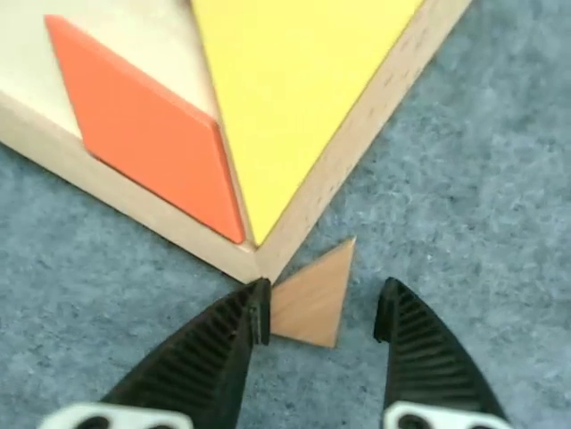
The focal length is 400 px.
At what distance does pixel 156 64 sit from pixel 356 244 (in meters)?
0.07

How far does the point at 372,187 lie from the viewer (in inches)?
4.55

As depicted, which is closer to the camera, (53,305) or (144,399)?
(144,399)

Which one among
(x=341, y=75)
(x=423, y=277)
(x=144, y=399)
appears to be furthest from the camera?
(x=423, y=277)

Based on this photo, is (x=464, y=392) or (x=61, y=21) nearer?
(x=464, y=392)

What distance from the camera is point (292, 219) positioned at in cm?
11.2

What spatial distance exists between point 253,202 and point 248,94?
0.03m

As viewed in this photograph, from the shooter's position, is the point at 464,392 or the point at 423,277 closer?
the point at 464,392

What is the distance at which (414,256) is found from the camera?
121 millimetres

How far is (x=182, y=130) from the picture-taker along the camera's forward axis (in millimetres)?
104

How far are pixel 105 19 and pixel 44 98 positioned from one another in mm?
28

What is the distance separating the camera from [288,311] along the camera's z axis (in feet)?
0.41

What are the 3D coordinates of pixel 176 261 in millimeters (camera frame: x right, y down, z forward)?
(-37, 14, 125)

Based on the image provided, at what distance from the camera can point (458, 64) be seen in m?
0.11

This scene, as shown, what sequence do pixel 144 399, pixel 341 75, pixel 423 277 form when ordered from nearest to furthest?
1. pixel 144 399
2. pixel 341 75
3. pixel 423 277

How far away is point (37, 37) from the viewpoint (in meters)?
0.11

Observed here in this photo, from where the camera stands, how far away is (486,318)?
125mm

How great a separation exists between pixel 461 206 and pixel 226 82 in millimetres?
73

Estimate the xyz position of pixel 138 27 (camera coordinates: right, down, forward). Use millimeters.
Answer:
(-41, -48, 104)

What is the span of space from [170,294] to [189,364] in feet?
0.14

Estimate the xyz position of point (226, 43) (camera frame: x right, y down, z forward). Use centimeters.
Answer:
(-1.7, -4.1, 9.8)

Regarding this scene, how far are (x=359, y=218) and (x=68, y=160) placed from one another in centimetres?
8.3

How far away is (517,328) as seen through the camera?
12.6 cm
